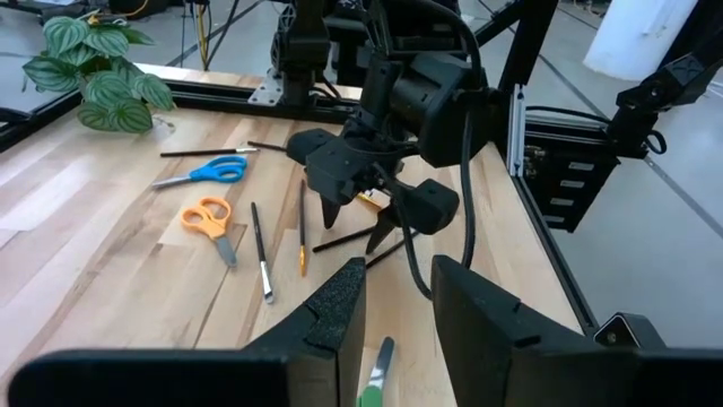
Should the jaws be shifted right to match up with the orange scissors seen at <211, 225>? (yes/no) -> no
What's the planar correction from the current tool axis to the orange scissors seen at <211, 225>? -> 18.5 cm to the left; 10.6 cm down.
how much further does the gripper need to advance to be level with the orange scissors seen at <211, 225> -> About 28.5 cm.
